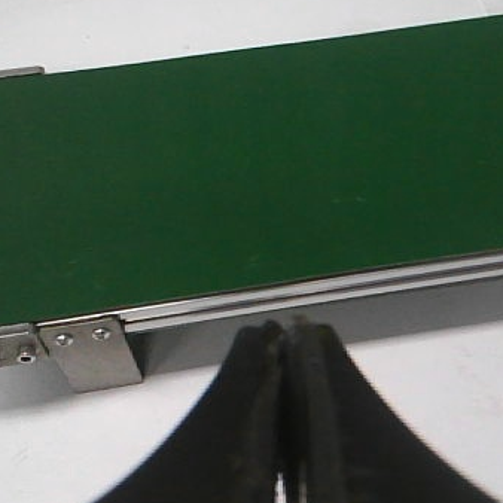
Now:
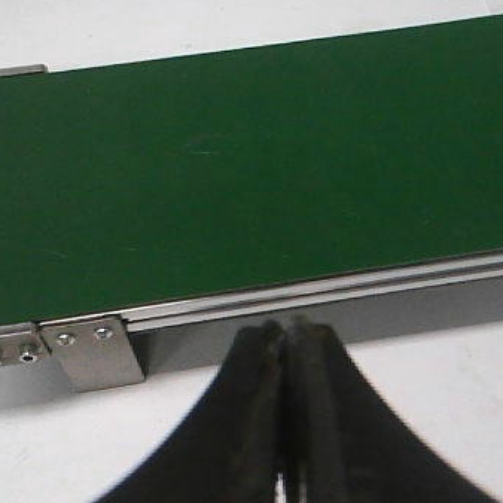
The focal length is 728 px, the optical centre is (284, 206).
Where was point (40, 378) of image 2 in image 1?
[39, 379]
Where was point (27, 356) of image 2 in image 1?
[25, 357]
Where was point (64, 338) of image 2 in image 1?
[62, 339]
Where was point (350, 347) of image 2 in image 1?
[349, 347]
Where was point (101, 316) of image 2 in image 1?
[100, 316]
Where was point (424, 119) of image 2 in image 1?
[422, 120]
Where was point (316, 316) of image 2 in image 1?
[315, 316]
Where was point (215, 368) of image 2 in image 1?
[214, 368]
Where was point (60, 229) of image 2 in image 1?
[58, 230]
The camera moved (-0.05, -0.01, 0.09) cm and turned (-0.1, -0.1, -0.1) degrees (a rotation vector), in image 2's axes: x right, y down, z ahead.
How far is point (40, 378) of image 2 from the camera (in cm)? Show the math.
Same point in image 1: (39, 379)
Lens distortion: small
With the camera's turn undone = (39, 379) rotated by (0.1, 0.1, 0.1) degrees = (40, 377)
Disparity in y = 377 - 378 = -1 px, too small to triangulate
Depth by eye ≈ 36.5 cm
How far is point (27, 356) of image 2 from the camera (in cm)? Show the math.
Same point in image 1: (25, 357)
Lens distortion: small
With the camera's turn undone = (25, 357) rotated by (0.1, 0.1, 0.1) degrees = (26, 355)
Disparity in x = 26 - 27 = -1 px, too small to triangulate
Depth by eye ≈ 31.1 cm
